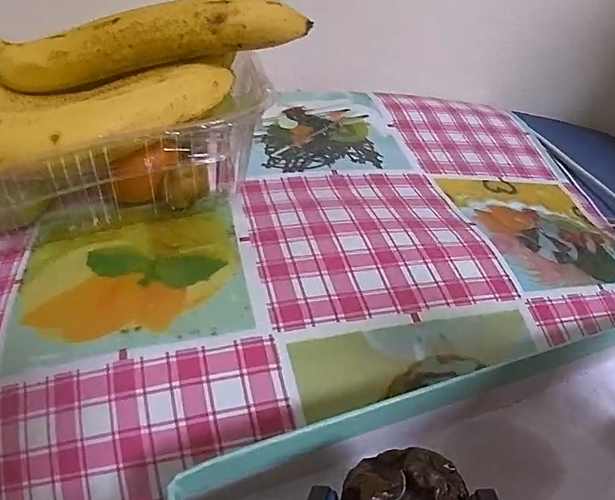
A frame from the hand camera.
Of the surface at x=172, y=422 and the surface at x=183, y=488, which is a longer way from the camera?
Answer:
the surface at x=172, y=422
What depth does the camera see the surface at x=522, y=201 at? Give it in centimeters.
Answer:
29.6 cm
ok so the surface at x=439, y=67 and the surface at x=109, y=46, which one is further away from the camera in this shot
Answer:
the surface at x=439, y=67
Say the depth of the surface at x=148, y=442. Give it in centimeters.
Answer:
14.9 cm
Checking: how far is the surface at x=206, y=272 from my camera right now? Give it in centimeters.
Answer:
20.9 cm
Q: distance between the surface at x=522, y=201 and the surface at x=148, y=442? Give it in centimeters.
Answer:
27.1 cm
